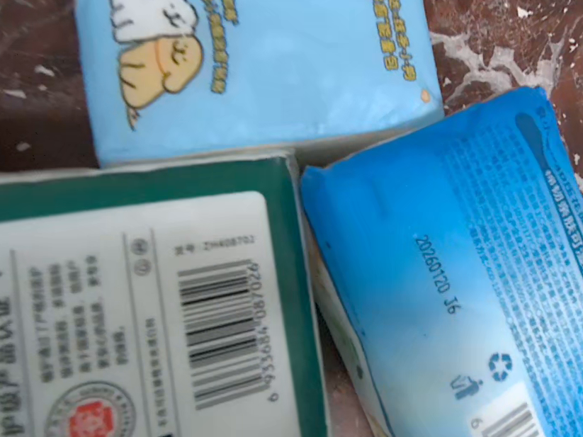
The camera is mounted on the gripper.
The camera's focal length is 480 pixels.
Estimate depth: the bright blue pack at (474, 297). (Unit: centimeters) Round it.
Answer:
13cm
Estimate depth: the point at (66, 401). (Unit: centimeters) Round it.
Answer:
12cm
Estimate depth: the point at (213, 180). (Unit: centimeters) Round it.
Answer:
13cm
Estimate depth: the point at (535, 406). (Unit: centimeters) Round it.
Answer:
13cm
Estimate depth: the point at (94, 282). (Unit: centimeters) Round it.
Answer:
13cm
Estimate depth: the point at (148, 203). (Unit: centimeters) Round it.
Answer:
13cm
